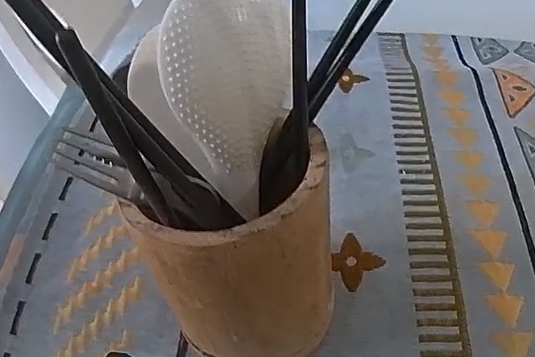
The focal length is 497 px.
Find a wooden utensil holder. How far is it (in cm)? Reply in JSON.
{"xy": [238, 278], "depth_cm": 20.5}
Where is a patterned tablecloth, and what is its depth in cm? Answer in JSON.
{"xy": [508, 322], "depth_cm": 29.6}
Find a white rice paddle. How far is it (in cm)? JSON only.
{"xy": [223, 80], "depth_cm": 19.4}
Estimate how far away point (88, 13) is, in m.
0.640
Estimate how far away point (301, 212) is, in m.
0.200
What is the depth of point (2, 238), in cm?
33.2
